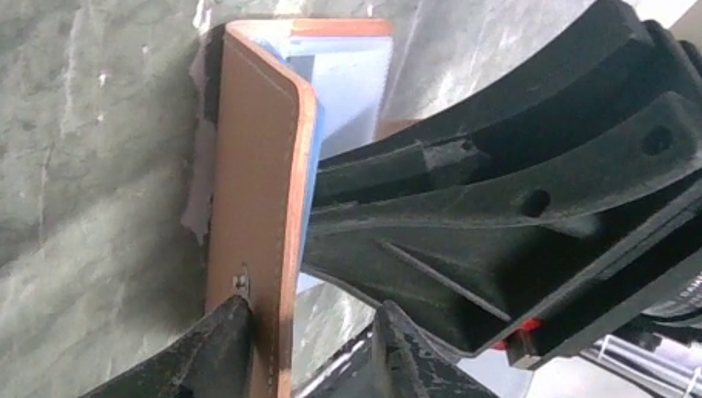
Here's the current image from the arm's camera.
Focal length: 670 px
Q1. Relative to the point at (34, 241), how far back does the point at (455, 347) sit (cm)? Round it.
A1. 6

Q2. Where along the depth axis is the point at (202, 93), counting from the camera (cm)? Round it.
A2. 18

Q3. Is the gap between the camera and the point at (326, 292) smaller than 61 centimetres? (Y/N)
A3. Y

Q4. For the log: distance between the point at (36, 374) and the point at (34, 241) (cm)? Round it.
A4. 4

